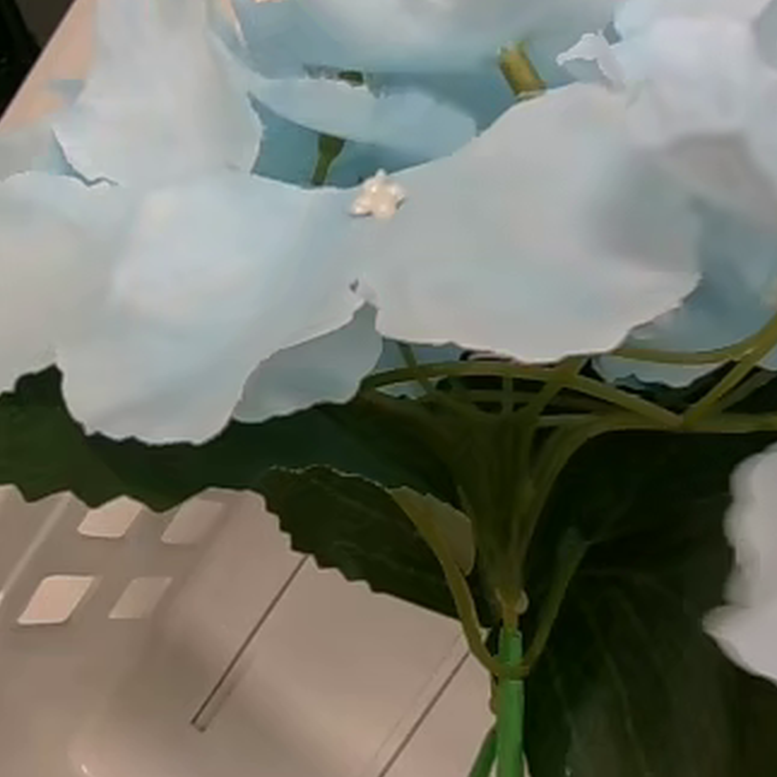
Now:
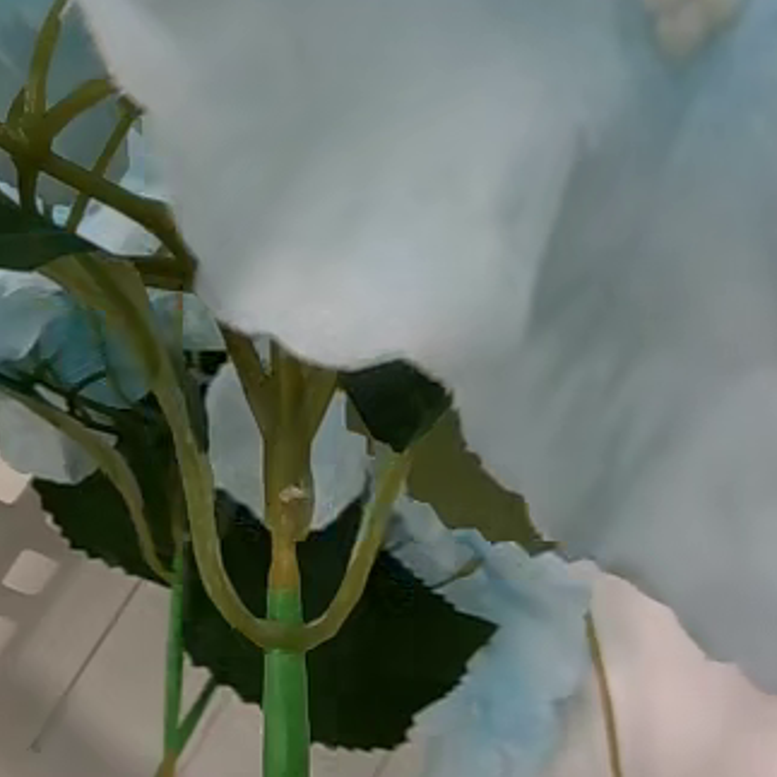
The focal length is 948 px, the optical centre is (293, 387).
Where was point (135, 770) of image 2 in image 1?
[330, 763]
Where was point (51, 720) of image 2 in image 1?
[218, 693]
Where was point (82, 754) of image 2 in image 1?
[261, 736]
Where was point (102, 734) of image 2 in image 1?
[284, 715]
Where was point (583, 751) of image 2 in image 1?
out of view
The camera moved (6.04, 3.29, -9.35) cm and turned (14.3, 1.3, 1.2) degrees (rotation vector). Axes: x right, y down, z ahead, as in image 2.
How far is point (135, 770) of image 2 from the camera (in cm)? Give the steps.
Same point in image 1: (330, 763)
Lens distortion: small
With the camera's turn undone = (330, 763) rotated by (-14.3, -1.3, -1.2) degrees = (324, 1073)
Shift in y = 1073 - 770 = 303 px
Pixels from centre = 1073 - 387 = 686 px
Depth = (focal length * move down - pixels from centre * move ahead) / shift = (948 * 3.29 - 686 * (-9.35)) / 303 = (3118.92 - (-6414.1)) / 303 = 9533.02 / 303 = 31.5 cm
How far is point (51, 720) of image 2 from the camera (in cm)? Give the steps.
Same point in image 1: (218, 693)
Lens distortion: small
With the camera's turn undone = (218, 693) rotated by (-14.3, -1.3, -1.2) degrees = (195, 987)
Shift in y = 987 - 720 = 267 px
Pixels from centre = 987 - 387 = 600 px
Depth = (focal length * move down - pixels from centre * move ahead) / shift = (948 * 3.29 - 600 * (-9.35)) / 267 = (3118.92 - (-5610)) / 267 = 8728.92 / 267 = 32.7 cm
